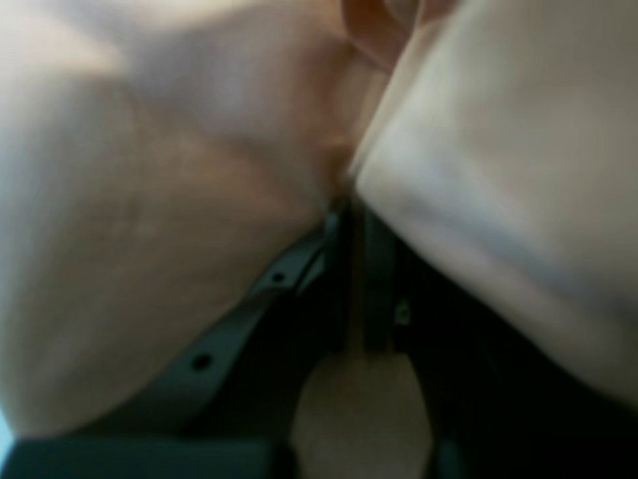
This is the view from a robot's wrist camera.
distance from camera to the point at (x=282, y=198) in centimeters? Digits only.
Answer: 11.5
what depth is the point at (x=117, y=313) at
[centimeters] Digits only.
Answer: 11.3
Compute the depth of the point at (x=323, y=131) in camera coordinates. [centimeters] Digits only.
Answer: 11.4
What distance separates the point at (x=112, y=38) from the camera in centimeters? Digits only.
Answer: 11.8
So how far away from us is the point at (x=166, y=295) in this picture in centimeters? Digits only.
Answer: 11.3
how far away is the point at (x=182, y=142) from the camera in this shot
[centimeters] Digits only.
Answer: 11.8
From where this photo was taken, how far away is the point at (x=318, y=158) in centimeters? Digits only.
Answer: 11.4
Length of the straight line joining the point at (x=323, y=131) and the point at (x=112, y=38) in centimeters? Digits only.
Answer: 6.9
